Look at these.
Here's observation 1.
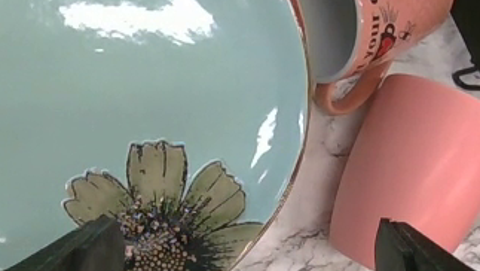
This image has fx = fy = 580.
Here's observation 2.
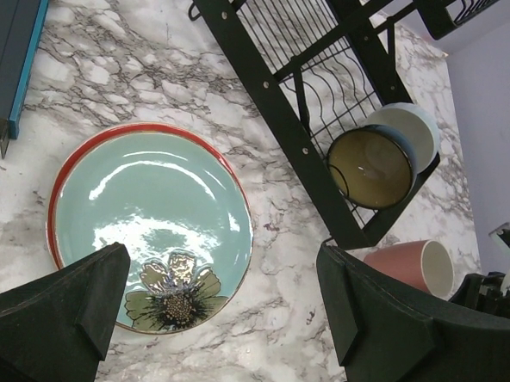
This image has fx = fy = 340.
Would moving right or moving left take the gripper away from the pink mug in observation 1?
left
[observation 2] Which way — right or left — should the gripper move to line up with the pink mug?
right
